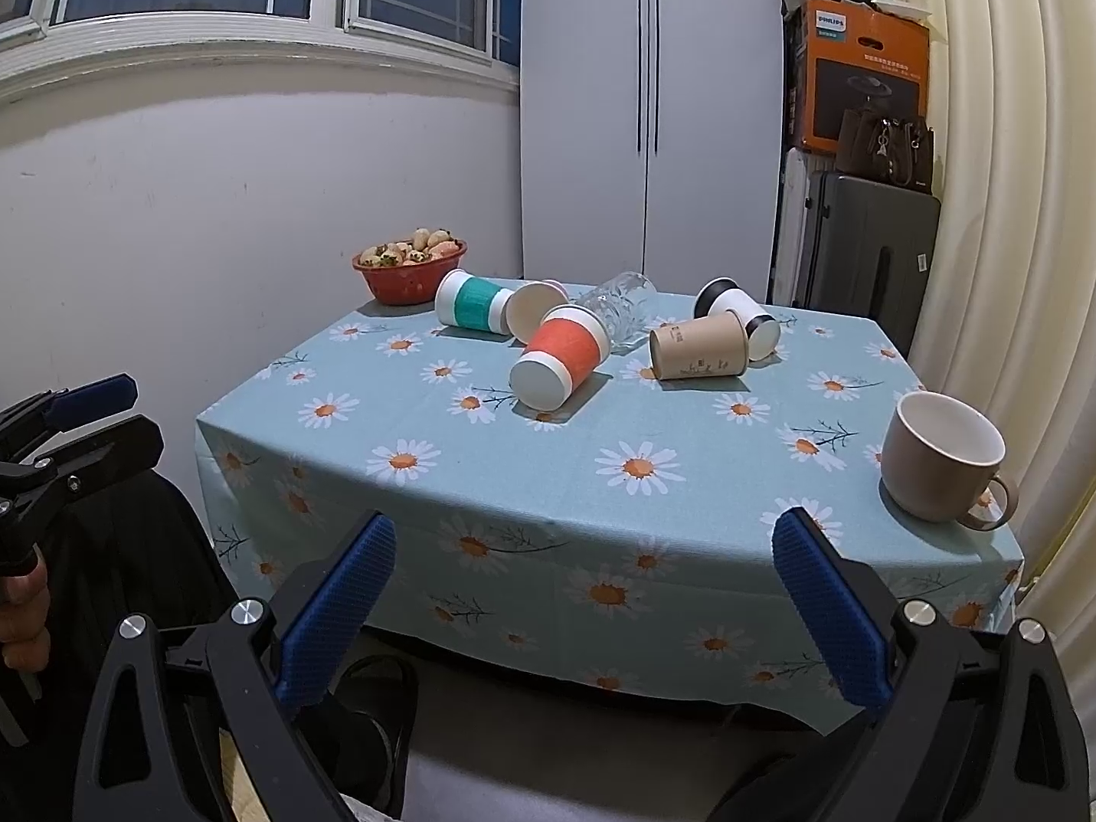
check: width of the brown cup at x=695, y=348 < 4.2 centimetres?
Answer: Nope
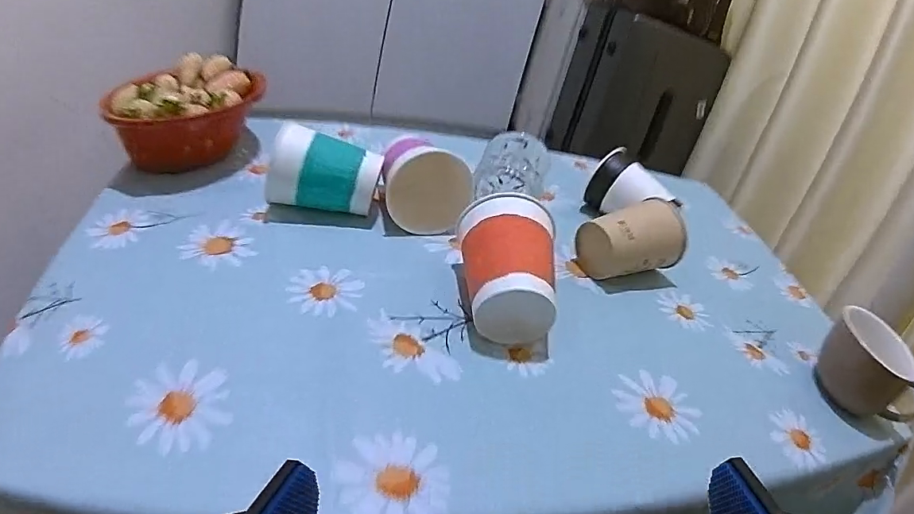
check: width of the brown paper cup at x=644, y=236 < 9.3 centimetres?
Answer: Yep
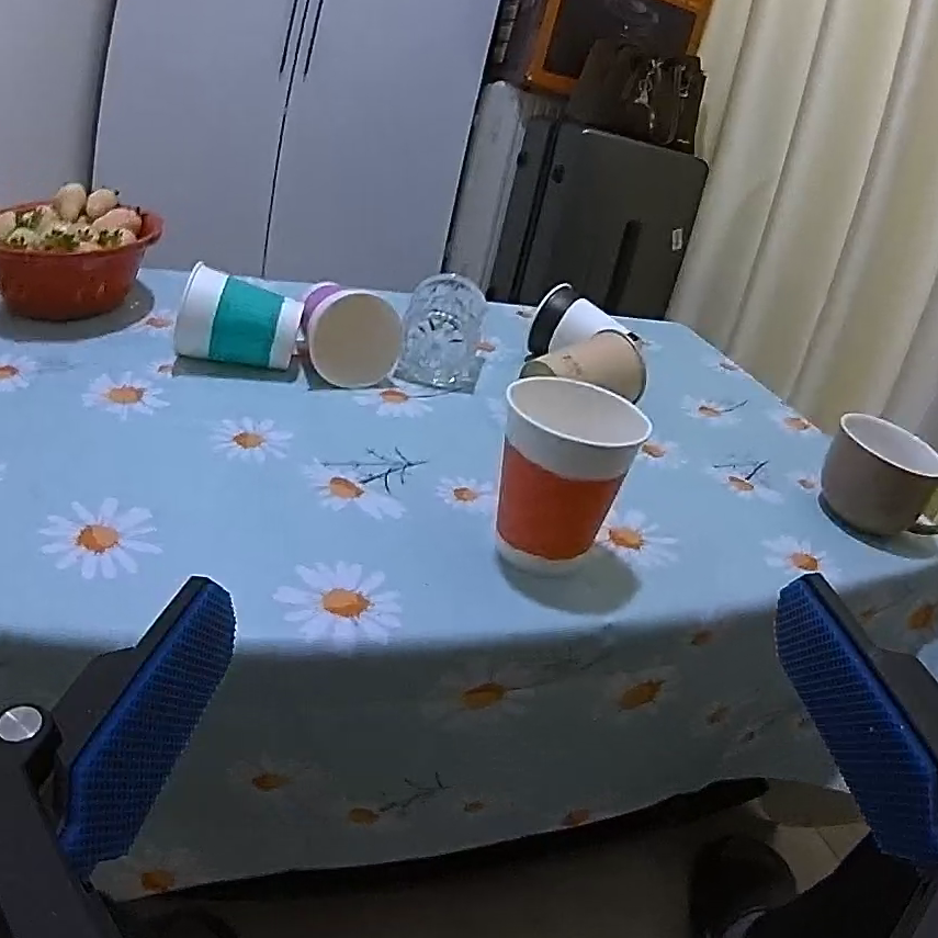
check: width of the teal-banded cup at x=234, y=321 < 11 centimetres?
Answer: Yep
